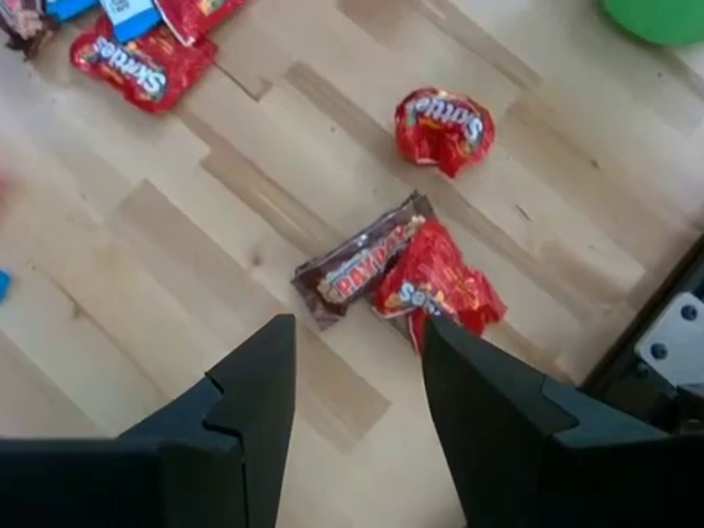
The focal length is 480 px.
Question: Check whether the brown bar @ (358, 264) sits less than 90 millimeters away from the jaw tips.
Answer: No

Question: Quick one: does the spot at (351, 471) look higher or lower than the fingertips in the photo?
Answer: Lower

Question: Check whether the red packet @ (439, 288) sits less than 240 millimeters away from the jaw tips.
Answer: Yes

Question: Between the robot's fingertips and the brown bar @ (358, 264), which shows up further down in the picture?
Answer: The robot's fingertips

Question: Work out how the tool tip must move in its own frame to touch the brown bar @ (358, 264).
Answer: Right: 9 millimeters / down: 48 millimeters / forward: 173 millimeters

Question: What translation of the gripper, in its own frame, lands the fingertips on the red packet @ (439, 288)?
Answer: Right: 56 millimeters / down: 59 millimeters / forward: 162 millimeters

